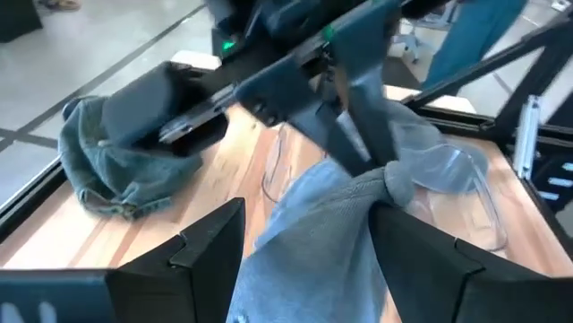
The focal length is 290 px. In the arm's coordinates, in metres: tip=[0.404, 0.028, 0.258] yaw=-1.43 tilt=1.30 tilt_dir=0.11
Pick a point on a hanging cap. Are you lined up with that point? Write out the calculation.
Hanging cap: pixel (331, 234)
Going straight down, the gripper lands at: (314, 220)
Error right in the image ≈ 0.007 m
Error up in the image ≈ -0.004 m
Image right, in the arm's axes = (cos(yaw), sin(yaw)) = (cos(-1.43), sin(-1.43)) = (0.140, -0.990)
Image up, in the arm's axes = (-sin(yaw), cos(yaw)) = (0.990, 0.140)
Move = error right * image right + error up * image up = 0.007 * (0.140, -0.990) + (-0.004) * (0.990, 0.140) = (-0.003, -0.007) m
New position = tip + move = (0.404, 0.028) + (-0.003, -0.007) = (0.401, 0.021) m
Distance to move = sqrt((-0.003)^2 + (-0.007)^2) = 0.008 m
Lined up (within 0.02 m)? 0.008 < 0.02, so yes
